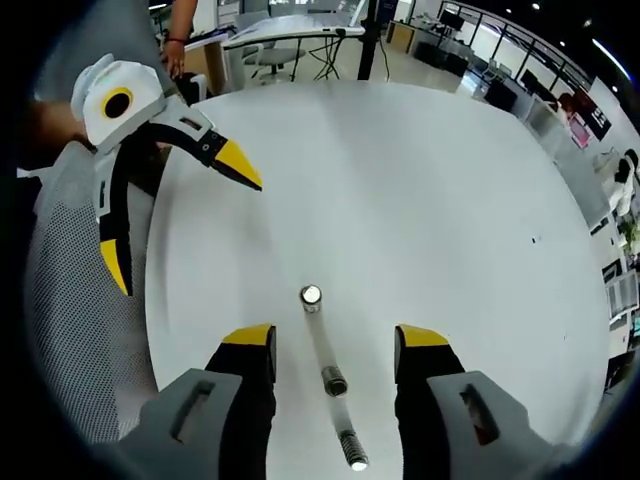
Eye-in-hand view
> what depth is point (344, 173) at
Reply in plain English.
About 268 mm.
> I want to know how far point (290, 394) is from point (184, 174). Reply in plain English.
Roughly 316 mm in a straight line.
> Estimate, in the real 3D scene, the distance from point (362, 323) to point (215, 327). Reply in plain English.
Estimated: 143 mm.
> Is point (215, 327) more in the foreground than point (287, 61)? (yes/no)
yes
